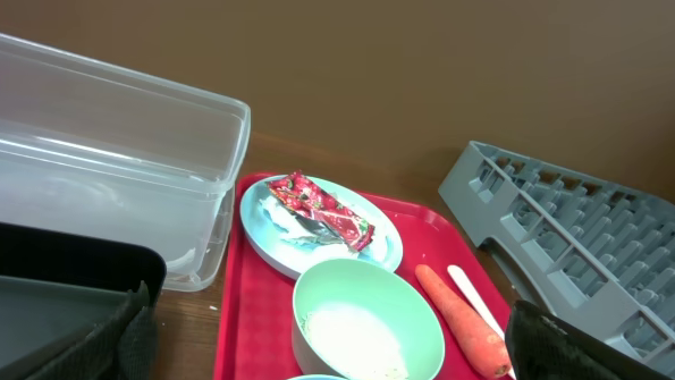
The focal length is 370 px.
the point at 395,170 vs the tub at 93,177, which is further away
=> point at 395,170
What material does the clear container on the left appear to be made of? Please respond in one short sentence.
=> It appears to be made of transparent plastic.
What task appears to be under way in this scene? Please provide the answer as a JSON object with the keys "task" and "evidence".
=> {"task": "apparently clearing or sorting items from a tray", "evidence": "a tray of dishes, food and a wrapper is surrounded by a rack and open containers, with gripper fingers visible at the edges"}
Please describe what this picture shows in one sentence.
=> The picture shows a red tray holding a plate with a crumpled wrapper, a pale green bowl, a carrot and a white utensil handle, with a grey rack to the right and a clear container and a dark bin to the left.
